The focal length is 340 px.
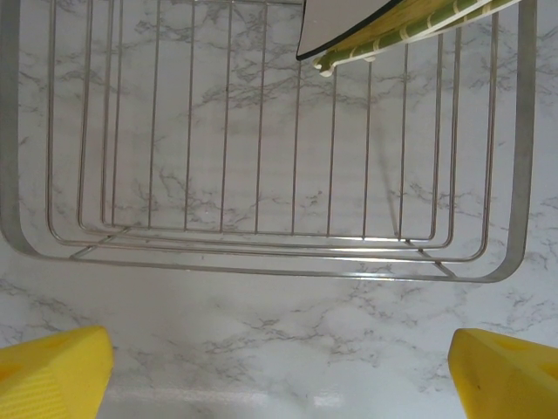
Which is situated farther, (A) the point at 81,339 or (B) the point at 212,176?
(B) the point at 212,176

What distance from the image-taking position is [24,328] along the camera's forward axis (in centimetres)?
31.1

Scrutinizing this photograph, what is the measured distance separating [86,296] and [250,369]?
0.164m

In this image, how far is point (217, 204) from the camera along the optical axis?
12.29 inches

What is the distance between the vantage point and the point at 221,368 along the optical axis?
0.312 m

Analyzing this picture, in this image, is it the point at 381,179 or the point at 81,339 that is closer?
the point at 81,339

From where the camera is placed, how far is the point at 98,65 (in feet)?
1.023

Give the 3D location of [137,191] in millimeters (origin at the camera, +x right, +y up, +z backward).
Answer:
(-129, 19, -312)

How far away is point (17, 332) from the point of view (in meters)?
0.311

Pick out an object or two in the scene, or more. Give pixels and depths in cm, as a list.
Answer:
- whitish square plate (340, 26): 23.7 cm
- striped plate (409, 30): 21.4 cm

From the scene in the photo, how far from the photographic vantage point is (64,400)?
0.075 m

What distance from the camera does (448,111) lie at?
0.312 meters

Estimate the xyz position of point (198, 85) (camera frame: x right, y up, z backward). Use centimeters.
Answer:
(-7.3, 11.5, -31.2)

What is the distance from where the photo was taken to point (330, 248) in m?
0.313

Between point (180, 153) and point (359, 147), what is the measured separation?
0.536 feet

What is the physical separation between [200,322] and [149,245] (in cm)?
8.4

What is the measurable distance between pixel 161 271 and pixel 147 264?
0.046ft
